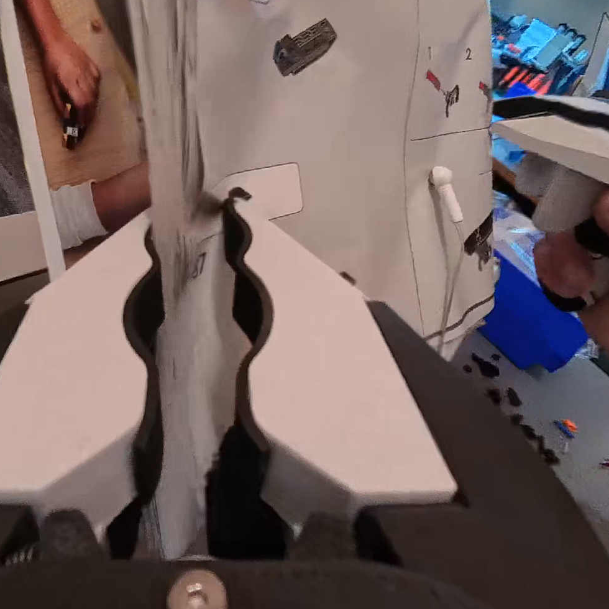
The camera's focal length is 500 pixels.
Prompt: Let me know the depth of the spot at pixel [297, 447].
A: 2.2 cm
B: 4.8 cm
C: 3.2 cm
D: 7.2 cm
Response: D

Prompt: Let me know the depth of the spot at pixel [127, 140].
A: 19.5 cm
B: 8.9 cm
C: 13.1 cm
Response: C

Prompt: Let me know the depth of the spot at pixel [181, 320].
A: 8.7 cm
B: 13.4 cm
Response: B

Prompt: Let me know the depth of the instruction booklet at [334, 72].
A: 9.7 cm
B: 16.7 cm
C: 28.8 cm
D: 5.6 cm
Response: B

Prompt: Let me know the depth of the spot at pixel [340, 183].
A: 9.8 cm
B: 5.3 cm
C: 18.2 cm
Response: C

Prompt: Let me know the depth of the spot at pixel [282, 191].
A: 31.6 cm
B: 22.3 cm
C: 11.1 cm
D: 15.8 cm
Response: D

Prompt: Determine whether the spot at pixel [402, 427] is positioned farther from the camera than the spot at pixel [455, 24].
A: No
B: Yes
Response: A

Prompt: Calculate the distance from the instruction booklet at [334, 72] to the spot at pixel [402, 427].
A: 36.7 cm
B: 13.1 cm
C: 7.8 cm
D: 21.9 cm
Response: B

